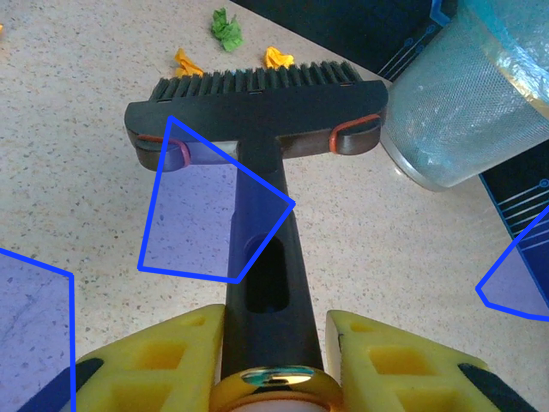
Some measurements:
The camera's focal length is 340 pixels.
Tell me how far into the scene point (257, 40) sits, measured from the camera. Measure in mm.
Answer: That's 516 mm.
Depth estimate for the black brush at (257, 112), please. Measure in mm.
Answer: About 152 mm from the camera.
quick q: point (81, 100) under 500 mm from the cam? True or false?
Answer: true
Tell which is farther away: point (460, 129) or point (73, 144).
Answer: I think point (460, 129).
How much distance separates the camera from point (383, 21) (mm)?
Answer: It's 609 mm away.
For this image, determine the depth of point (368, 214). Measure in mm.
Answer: 452 mm from the camera.
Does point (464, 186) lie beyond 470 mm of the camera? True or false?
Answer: true
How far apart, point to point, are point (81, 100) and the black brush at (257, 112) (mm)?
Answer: About 228 mm apart.
